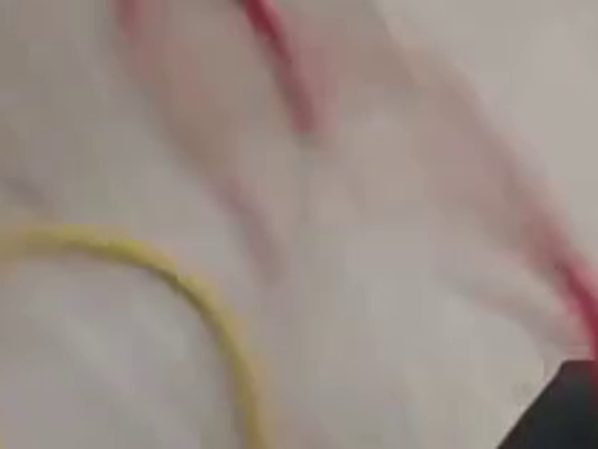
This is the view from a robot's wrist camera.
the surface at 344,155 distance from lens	17.1 cm
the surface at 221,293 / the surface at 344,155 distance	3.5 cm
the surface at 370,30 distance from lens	18.4 cm
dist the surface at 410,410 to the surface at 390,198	3.9 cm
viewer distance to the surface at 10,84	15.9 cm
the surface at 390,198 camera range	17.1 cm
